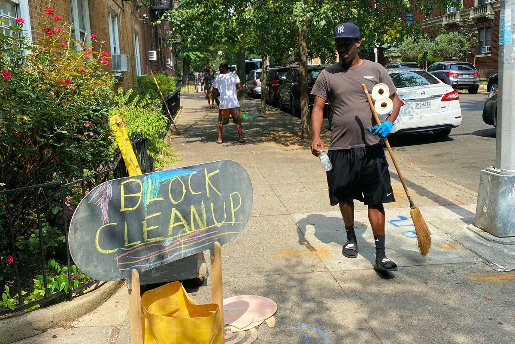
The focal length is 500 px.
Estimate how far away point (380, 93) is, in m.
4.10
